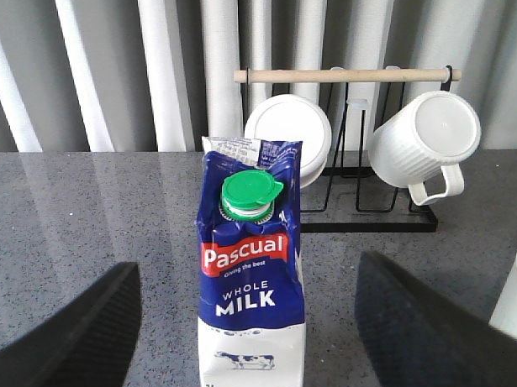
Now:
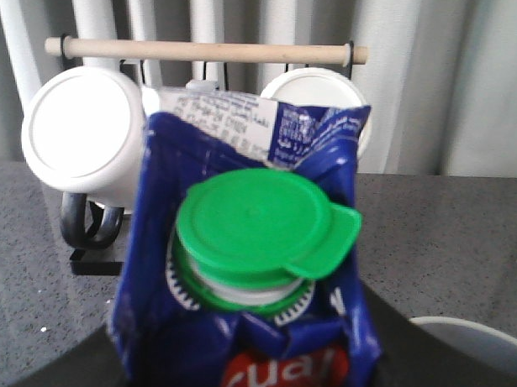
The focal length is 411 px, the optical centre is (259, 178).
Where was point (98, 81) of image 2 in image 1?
[299, 106]
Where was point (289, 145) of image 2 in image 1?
moved
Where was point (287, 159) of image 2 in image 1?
moved
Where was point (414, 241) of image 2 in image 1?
[475, 201]
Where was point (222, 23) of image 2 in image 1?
[328, 43]
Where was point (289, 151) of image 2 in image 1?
moved
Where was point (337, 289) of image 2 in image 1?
on the gripper
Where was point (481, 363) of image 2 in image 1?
on the gripper
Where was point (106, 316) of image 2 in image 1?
hidden
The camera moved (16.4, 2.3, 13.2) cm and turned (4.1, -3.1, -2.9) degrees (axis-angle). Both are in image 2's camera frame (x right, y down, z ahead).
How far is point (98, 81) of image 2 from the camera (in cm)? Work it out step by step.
Same point in image 1: (299, 106)
Lens distortion: small
Corrected for the turn = (299, 106) rotated by (-4.1, 3.1, 2.9) degrees = (324, 138)
Parallax in x = 324 − 98 = 226 px
Pixels from centre = 324 − 259 = 65 px
Depth = (focal length × move right − pixels from centre × move ahead) ÷ parallax = (411 × 16.4 − 65 × 13.2) ÷ 226 = (6740.4 − 858) ÷ 226 = 5882.4 ÷ 226 = 26.0 cm
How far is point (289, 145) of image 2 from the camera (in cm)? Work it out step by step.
Same point in image 1: it moved, so can't triangulate
Depth ≈ 9.3 cm
